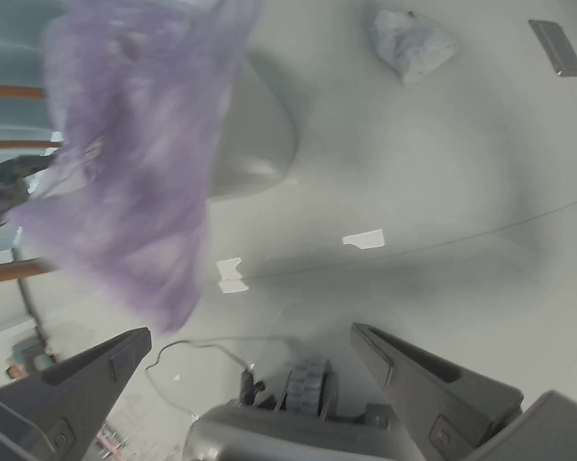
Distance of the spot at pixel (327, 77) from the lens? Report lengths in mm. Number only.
297
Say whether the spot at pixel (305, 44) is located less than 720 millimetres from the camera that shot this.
yep
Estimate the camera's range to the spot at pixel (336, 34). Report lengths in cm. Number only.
27.3
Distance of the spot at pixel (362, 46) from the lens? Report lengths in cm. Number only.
26.6
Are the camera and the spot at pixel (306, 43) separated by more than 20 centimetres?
yep
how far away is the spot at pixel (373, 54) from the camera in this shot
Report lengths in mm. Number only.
264
